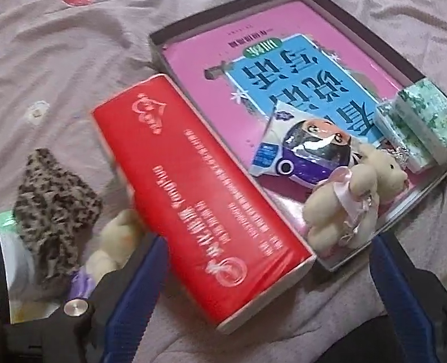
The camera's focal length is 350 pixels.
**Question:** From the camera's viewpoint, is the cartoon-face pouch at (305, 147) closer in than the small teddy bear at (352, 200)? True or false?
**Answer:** false

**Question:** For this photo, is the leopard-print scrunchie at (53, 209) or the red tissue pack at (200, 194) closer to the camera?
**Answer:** the red tissue pack

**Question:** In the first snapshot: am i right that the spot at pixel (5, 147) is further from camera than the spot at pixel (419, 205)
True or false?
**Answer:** true

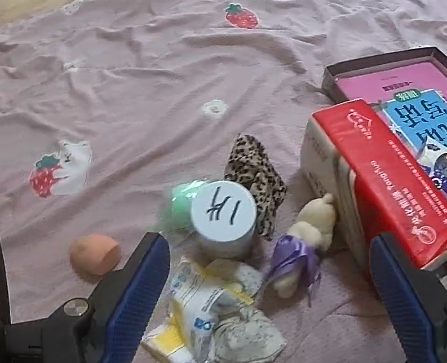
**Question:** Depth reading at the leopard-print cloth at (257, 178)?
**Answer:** 28.4cm

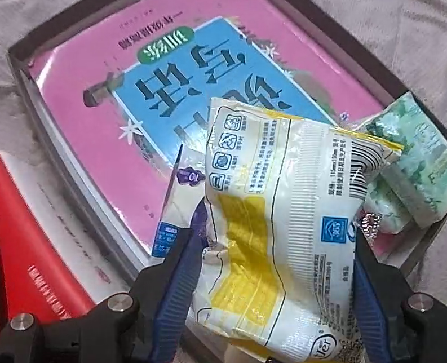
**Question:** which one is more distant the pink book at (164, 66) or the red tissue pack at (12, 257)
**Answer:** the pink book

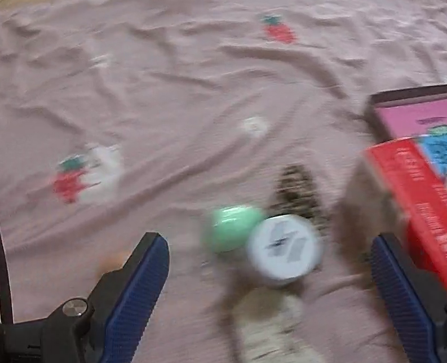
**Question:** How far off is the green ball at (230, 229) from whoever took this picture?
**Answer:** 32.2cm

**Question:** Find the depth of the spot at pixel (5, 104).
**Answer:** 44.7cm

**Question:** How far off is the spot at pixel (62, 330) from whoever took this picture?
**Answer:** 7.4cm

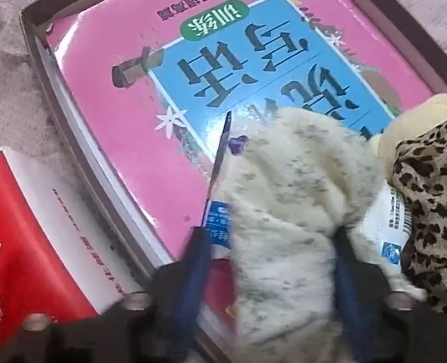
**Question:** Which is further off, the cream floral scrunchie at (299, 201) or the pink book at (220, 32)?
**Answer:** the pink book

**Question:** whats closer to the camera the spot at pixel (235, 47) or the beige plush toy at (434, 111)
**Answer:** the beige plush toy at (434, 111)

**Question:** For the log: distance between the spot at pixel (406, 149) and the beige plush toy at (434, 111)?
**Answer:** 4.0cm

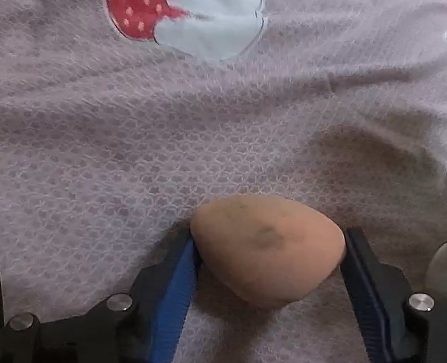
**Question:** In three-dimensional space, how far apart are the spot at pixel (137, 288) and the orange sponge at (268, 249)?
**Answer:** 3.9cm

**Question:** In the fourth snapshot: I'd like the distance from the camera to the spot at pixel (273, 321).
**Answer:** 27.3cm

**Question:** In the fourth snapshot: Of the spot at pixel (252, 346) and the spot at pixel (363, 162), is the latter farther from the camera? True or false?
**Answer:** true

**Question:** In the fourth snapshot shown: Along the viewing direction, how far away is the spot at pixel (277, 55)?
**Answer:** 50.8cm

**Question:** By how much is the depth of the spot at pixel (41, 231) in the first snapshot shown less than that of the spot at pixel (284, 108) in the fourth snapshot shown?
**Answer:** 23.7cm

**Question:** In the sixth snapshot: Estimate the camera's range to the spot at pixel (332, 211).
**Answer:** 15.3cm

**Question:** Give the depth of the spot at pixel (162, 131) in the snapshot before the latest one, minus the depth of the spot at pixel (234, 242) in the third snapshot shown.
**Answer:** 7.3cm

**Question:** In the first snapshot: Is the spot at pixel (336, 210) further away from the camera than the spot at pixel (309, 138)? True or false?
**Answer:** false

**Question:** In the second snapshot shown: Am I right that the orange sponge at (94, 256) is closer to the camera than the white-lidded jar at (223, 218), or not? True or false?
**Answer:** false

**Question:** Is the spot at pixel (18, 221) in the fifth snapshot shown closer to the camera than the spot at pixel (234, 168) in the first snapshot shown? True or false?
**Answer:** true

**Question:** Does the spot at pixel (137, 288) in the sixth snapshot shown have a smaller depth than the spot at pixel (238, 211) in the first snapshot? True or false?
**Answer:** true

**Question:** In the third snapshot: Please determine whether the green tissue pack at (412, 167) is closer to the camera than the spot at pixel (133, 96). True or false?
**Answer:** true

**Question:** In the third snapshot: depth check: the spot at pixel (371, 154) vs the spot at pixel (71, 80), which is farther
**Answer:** the spot at pixel (71, 80)

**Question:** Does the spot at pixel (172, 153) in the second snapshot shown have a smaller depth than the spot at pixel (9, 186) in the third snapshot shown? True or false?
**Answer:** false

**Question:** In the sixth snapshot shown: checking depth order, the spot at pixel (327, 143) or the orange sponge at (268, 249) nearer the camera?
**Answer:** the orange sponge at (268, 249)

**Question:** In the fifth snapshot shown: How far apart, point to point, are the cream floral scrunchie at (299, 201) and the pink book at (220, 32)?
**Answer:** 15.2cm

